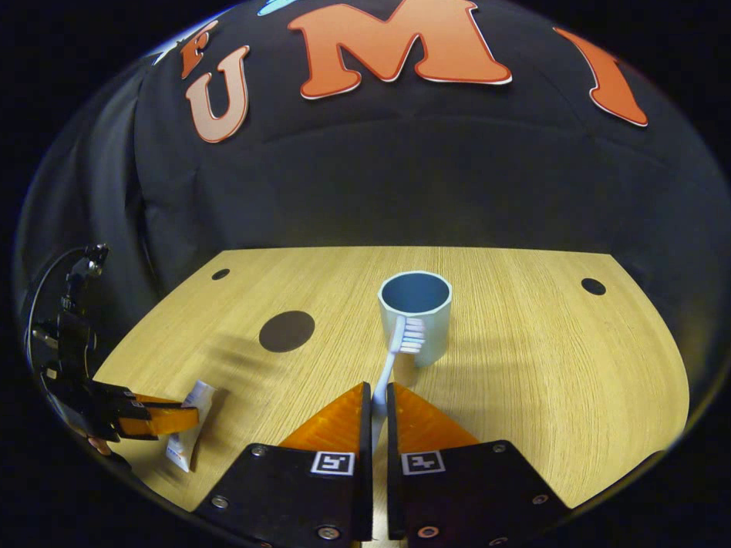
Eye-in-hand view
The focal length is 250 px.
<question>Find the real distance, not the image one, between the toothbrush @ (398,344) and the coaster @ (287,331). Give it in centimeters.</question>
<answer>29cm</answer>
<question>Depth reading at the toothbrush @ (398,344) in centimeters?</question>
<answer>12cm</answer>
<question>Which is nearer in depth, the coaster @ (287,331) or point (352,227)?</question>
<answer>The coaster @ (287,331)</answer>
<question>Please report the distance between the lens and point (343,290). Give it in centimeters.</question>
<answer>44cm</answer>
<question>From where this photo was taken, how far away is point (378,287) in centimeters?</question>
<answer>44cm</answer>
